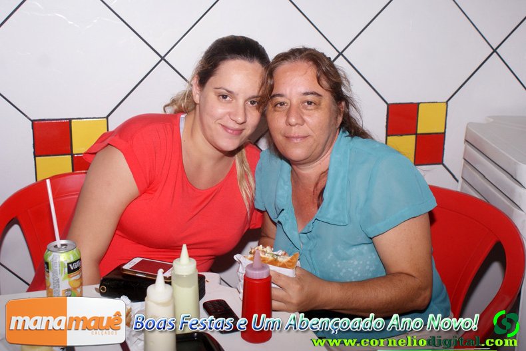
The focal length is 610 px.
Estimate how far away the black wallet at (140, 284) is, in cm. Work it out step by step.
Edges: (101, 280), (205, 292)
Physical size ≈ 20.5 cm
Apparent size = √((205 − 101)² + (292 − 280)²) = 105 px
Distance = focal length × physical size / apparent size = 610 × 20.5 / 105 = 119.1 cm
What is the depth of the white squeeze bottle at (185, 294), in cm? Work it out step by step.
Edges: (183, 244), (186, 332)
Physical size ≈ 14.9 cm
Apparent size = √((186 − 183)² + (332 − 244)²) = 88 px
Distance = focal length × physical size / apparent size = 610 × 14.9 / 88 = 103.3 cm
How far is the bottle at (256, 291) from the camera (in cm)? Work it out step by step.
Edges: (256, 250), (256, 343)
Physical size ≈ 15.2 cm
Apparent size = 343 − 250 = 93 px
Distance = focal length × physical size / apparent size = 610 × 15.2 / 93 = 99.7 cm
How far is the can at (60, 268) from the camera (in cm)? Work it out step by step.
Edges: (61, 239), (64, 296)
Physical size ≈ 10.9 cm
Apparent size = √((64 − 61)² + (296 − 239)²) = 57 px
Distance = focal length × physical size / apparent size = 610 × 10.9 / 57 = 116.6 cm
